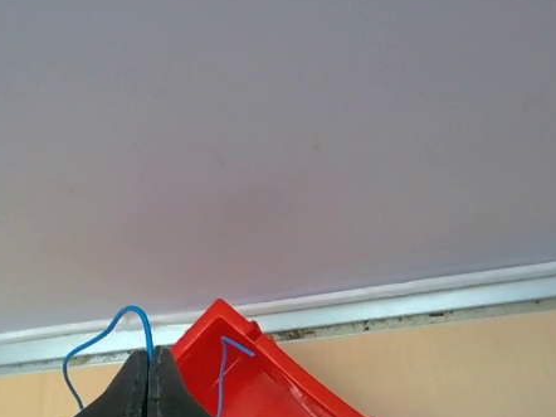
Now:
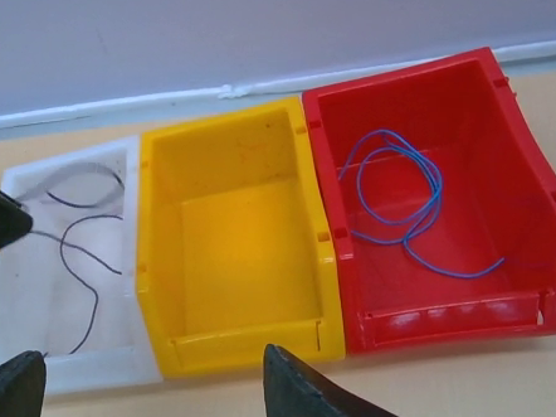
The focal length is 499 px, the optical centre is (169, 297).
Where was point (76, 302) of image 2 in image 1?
out of view
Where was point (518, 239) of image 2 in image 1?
out of view
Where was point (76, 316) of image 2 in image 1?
out of view
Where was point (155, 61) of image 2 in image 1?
[30, 313]
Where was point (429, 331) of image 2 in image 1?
out of view
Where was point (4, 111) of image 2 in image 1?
out of view
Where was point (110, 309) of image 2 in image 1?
out of view
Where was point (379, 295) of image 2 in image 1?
out of view
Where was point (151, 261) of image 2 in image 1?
out of view
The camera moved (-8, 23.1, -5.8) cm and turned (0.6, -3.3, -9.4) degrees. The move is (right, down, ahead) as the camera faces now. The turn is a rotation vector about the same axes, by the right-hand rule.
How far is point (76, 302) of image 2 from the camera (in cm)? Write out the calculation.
Same point in image 1: out of view, so can't triangulate
Depth by eye ≈ 41.5 cm
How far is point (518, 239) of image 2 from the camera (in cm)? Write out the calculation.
Same point in image 1: out of view, so can't triangulate
Depth by eye ≈ 29.8 cm
